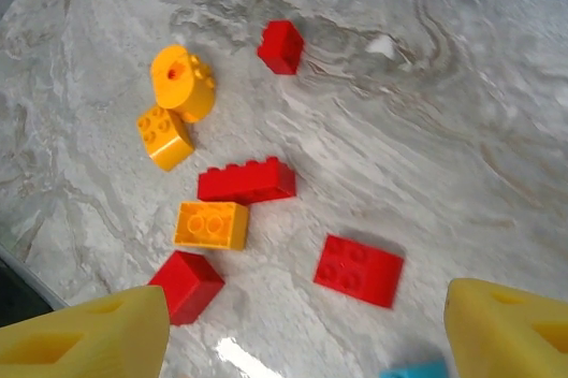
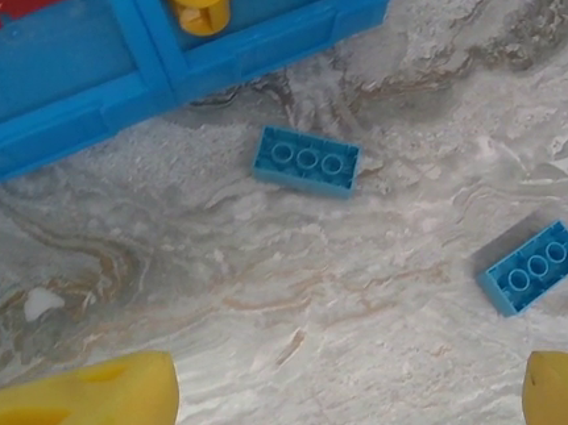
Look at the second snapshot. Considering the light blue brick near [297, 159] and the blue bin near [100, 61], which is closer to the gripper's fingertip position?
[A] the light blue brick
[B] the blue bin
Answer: A
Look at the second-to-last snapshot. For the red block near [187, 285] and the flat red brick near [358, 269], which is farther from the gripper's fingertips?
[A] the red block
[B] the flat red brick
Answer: A
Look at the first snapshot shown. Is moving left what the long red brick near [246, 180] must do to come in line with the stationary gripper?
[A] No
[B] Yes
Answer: A
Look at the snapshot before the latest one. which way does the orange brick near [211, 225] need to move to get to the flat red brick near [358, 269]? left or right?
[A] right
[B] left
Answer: A
